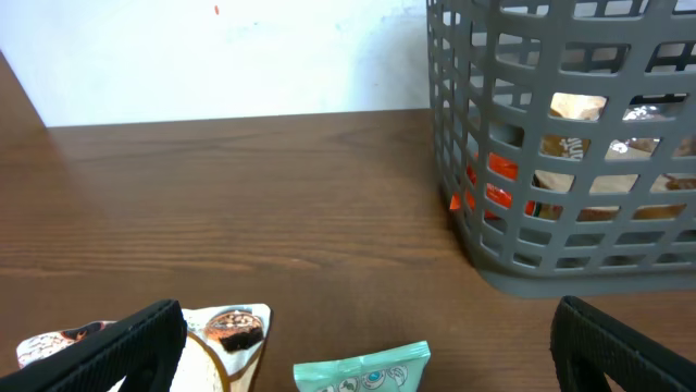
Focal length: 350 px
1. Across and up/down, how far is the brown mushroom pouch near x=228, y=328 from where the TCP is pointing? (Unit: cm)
left by 9cm, down by 13cm
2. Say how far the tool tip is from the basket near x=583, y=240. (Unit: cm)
20cm
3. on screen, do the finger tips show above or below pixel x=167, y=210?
below
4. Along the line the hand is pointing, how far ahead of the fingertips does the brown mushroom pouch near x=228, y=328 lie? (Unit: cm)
12cm
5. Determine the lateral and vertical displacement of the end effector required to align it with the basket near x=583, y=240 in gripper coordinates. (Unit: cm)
right by 15cm, down by 5cm
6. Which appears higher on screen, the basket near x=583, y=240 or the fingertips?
the basket near x=583, y=240
